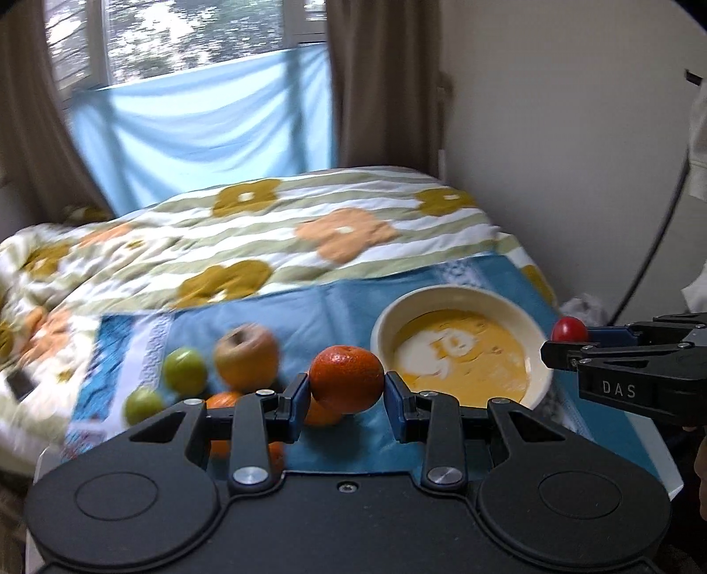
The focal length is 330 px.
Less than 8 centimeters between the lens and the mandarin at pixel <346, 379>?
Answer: No.
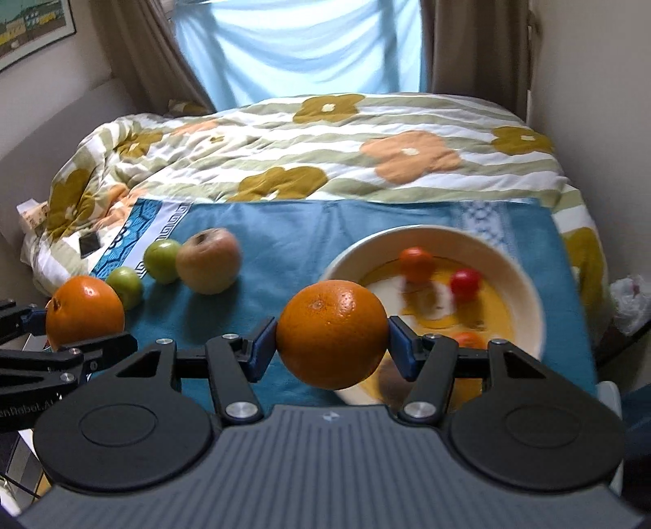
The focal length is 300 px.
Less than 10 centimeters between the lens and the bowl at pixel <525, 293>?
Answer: No.
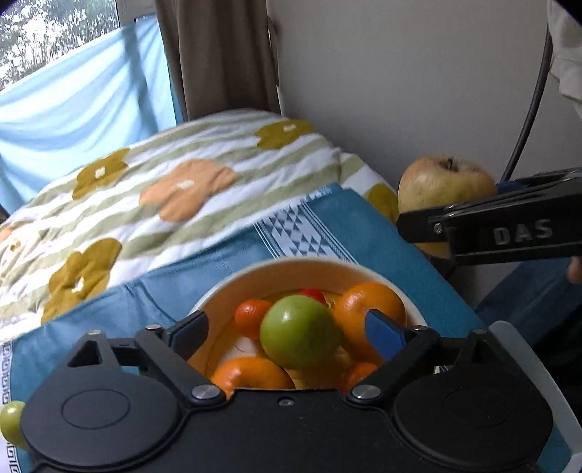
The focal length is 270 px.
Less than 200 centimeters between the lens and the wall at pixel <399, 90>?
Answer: Yes.
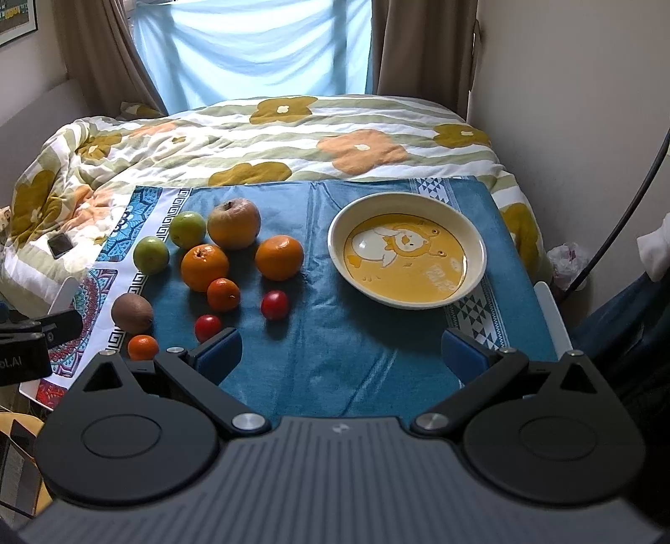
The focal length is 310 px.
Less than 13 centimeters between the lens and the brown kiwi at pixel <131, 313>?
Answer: No.
